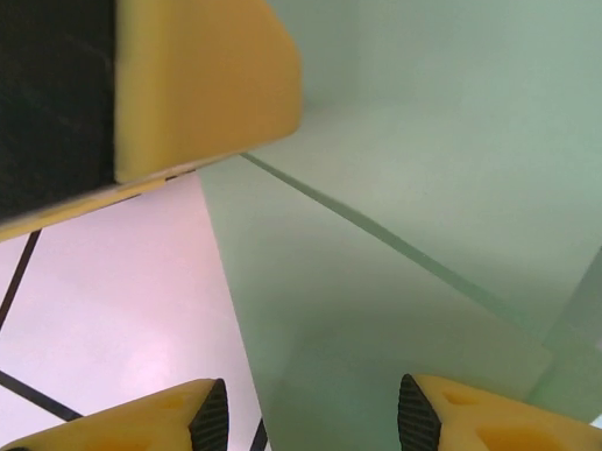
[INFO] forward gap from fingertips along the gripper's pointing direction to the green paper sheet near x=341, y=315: 3.3 cm
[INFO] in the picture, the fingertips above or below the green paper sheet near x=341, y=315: below
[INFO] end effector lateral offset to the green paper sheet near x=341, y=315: right by 0.8 cm
